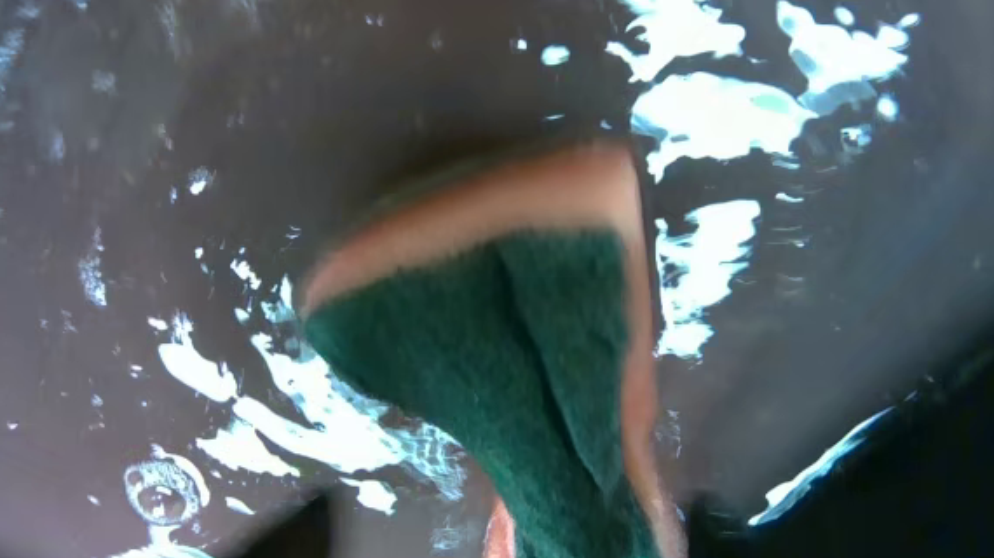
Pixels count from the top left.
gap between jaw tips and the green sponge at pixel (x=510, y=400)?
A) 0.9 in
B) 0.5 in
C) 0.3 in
A
